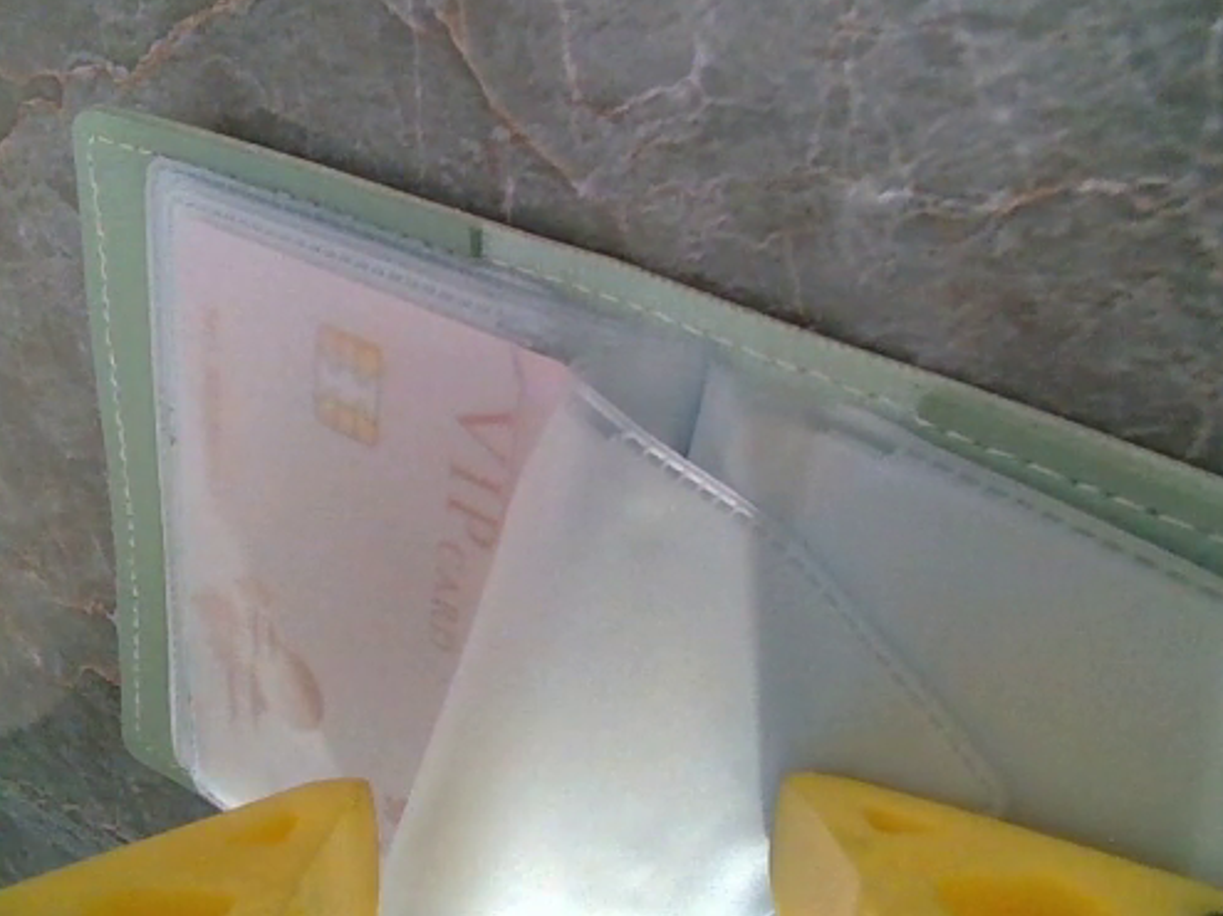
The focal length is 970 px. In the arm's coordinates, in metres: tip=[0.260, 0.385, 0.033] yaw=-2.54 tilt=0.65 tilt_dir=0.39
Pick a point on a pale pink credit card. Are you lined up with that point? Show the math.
Pale pink credit card: at (350, 434)
Going straight down, the gripper lands at: (612, 783)
Offset right in the picture ≈ -0.032 m
Offset up in the picture ≈ 0.031 m
Picture right, in the arm's axes = (cos(yaw), sin(yaw)) = (cos(-2.54), sin(-2.54)) = (-0.824, -0.566)
Picture up, in the arm's axes = (-sin(yaw), cos(yaw)) = (0.566, -0.824)
Move = offset right · picture right + offset up · picture up = -0.032 · (-0.824, -0.566) + 0.031 · (0.566, -0.824) = (0.044, -0.007) m
Goal = tip + move = (0.260, 0.385) + (0.044, -0.007) = (0.304, 0.378) m
Distance to move = √(0.044² + (-0.007)²) = 0.045 m
Lined up (within 0.02 m)? 0.045 ≥ 0.02, so no
